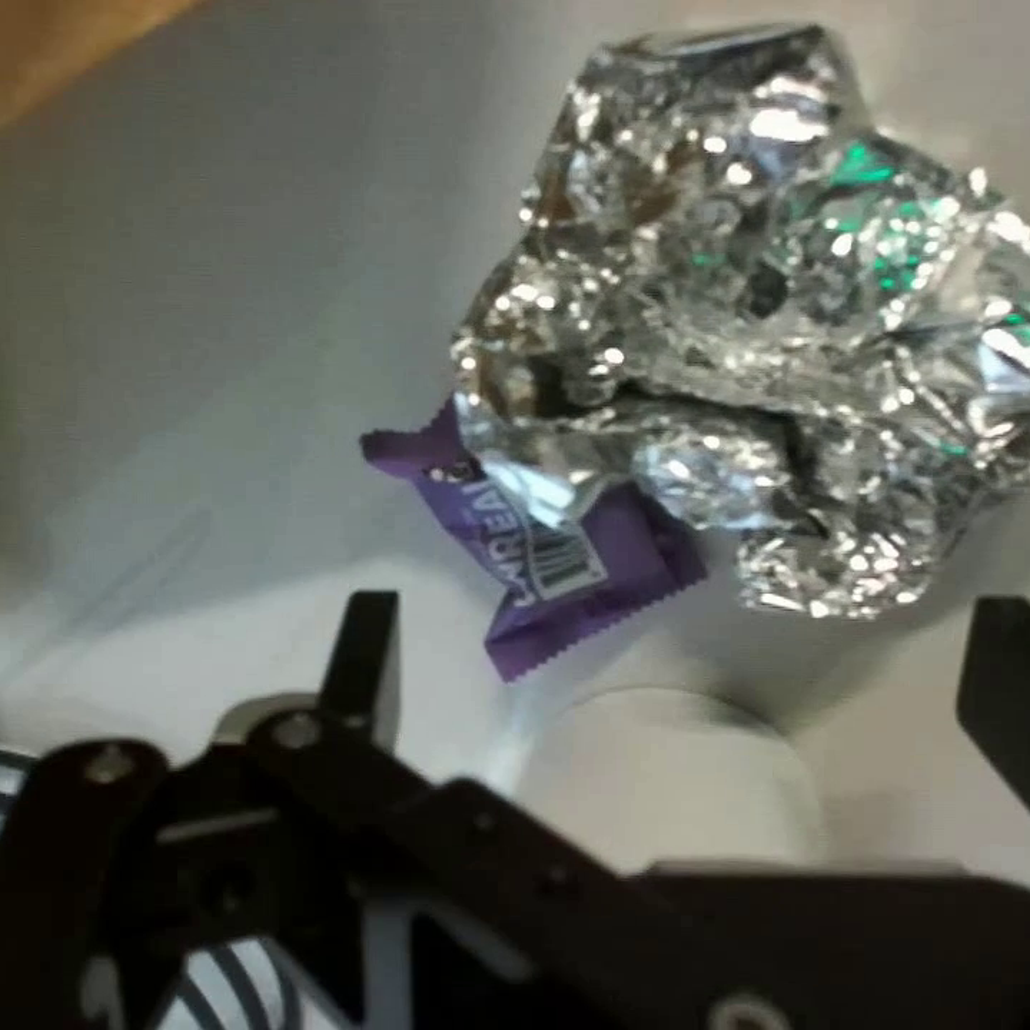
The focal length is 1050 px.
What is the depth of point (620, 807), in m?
0.203
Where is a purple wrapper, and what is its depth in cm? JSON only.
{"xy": [585, 574], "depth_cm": 20.2}
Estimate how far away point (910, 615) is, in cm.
21.4
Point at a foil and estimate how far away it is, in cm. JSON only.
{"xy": [777, 334], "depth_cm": 17.1}
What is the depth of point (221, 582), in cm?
25.8
